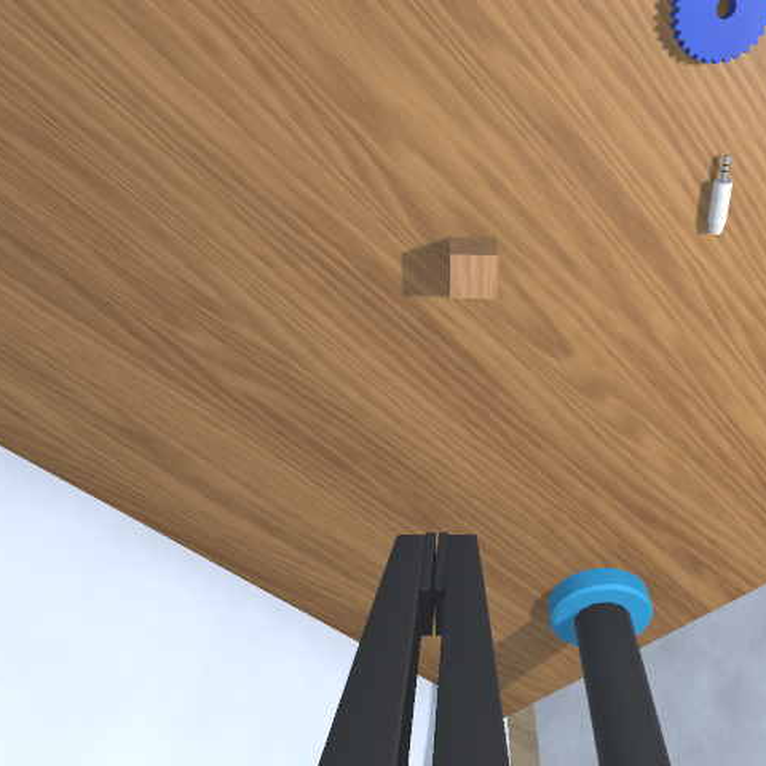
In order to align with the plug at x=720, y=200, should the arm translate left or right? right
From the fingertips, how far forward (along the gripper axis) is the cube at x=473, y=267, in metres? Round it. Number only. 0.23
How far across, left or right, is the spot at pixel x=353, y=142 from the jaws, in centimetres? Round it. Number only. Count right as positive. -6
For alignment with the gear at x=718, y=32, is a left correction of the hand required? No.
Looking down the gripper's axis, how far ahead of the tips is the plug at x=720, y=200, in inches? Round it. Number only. 10
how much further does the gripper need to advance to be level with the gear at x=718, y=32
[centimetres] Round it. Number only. 23
